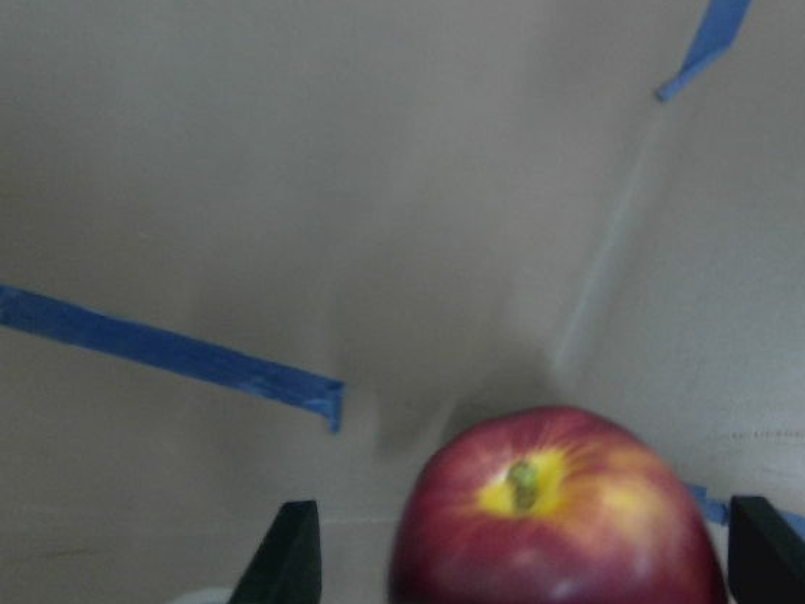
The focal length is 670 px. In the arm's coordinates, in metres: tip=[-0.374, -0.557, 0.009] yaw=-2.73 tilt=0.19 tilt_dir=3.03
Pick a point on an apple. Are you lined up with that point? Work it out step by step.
Apple: pixel (545, 514)
Spot straight below the gripper: (506, 483)
Offset right in the picture ~ -0.001 m
Offset up in the picture ~ 0.016 m (measured in the arm's xy plane; from this camera angle, the point appears below the landing spot)
Picture right, in the arm's axes = (cos(yaw), sin(yaw)) = (cos(-2.73), sin(-2.73)) = (-0.916, -0.400)
Picture up, in the arm's axes = (-sin(yaw), cos(yaw)) = (0.400, -0.916)
Move = offset right * picture right + offset up * picture up = -0.001 * (-0.916, -0.400) + 0.016 * (0.400, -0.916) = (0.007, -0.014) m
Goal = tip + move = (-0.374, -0.557) + (0.007, -0.014) = (-0.367, -0.571) m
Length of the move = sqrt(0.007**2 + (-0.014)**2) = 0.016 m
Lined up (within 0.02 m)? 0.016 < 0.02, so yes
